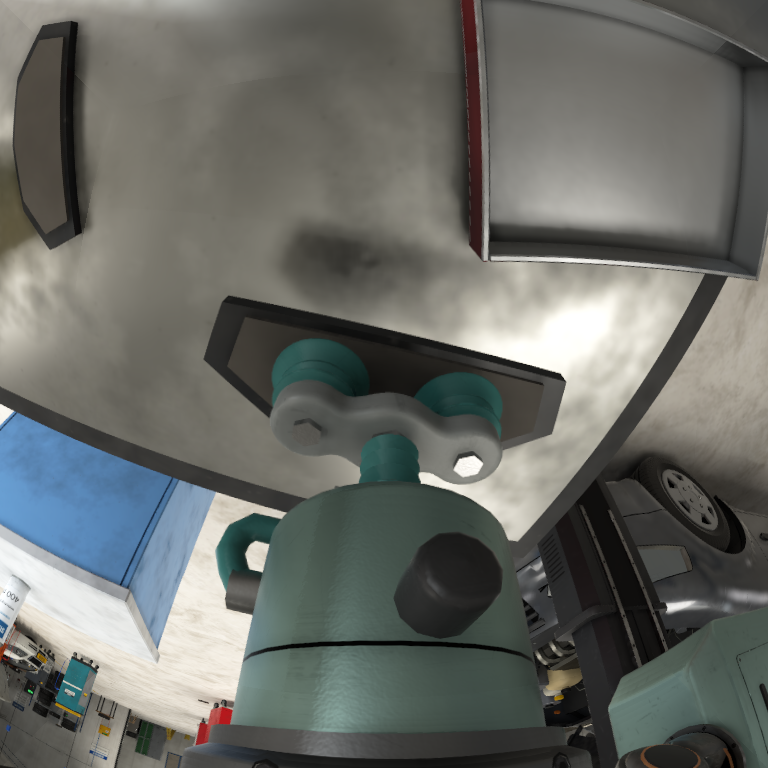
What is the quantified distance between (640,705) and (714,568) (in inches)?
42.75

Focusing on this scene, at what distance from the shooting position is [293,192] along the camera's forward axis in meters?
0.158

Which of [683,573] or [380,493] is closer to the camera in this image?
[380,493]

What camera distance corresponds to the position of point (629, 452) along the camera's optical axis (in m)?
1.548

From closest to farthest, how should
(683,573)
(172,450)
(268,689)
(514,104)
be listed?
(268,689)
(514,104)
(172,450)
(683,573)

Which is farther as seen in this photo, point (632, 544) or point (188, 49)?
point (632, 544)

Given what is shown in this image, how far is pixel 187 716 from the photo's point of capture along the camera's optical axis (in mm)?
6861

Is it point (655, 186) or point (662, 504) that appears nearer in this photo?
point (655, 186)

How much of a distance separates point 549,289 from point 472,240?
4.9 cm

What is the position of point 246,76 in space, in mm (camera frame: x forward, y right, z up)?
(128, -59, 131)

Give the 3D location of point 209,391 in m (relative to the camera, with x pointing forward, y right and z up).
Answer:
(0.214, -0.100, -0.004)

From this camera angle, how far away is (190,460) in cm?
24.4

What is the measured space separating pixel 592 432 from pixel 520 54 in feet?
0.697

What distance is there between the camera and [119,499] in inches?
26.98

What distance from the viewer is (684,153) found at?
133 mm

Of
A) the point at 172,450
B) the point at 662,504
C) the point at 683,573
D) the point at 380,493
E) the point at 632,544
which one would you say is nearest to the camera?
the point at 380,493

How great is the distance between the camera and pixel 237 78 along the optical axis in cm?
12.8

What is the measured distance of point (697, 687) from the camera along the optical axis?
253mm

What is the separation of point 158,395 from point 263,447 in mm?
73

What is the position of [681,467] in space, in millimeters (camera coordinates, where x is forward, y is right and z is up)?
(1521, 1430, -401)

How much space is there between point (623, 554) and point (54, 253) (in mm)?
927

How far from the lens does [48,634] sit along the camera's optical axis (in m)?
4.262

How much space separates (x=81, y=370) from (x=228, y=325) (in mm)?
169
